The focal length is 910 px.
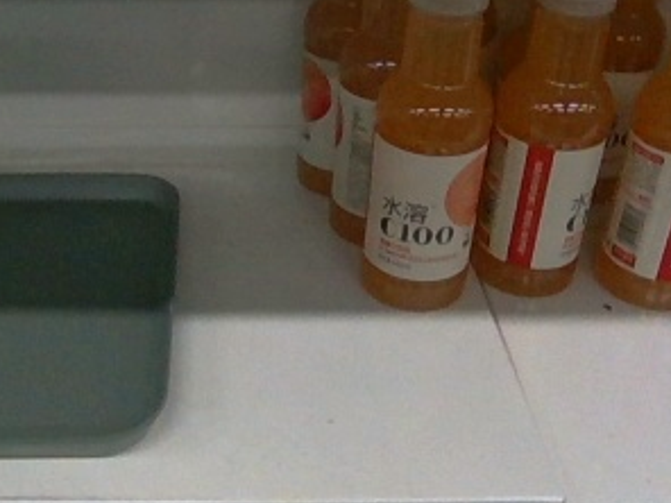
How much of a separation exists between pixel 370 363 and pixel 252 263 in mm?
110

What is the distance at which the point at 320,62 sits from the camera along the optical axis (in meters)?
0.582

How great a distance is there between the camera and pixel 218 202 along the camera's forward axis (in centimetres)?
62.0

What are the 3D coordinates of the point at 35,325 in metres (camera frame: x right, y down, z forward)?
(-0.167, 0.041, 0.495)

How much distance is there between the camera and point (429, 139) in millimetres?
480

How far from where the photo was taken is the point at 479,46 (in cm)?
47.3

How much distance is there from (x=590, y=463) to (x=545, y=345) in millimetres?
84

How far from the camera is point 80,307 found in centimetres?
51.1

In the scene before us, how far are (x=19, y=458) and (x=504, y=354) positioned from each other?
0.259 metres

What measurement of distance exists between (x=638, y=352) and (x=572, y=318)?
1.55 inches

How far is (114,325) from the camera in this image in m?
0.499

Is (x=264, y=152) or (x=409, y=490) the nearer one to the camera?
(x=409, y=490)

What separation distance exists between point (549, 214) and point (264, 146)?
23.8 centimetres

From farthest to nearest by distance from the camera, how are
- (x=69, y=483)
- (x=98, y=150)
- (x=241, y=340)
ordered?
(x=98, y=150)
(x=241, y=340)
(x=69, y=483)

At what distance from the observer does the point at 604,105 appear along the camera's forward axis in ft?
1.657

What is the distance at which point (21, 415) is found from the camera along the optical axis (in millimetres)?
436

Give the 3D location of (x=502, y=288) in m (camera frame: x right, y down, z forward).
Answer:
(0.098, 0.021, 0.558)

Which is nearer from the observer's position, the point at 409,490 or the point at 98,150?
the point at 409,490

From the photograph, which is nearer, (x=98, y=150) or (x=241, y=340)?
(x=241, y=340)

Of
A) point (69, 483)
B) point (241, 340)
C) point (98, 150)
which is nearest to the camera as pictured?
point (69, 483)

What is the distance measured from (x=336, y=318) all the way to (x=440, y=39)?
0.551ft

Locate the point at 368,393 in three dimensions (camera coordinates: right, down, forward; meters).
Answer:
(0.016, 0.072, 0.480)

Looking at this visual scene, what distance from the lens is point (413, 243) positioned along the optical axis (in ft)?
1.675
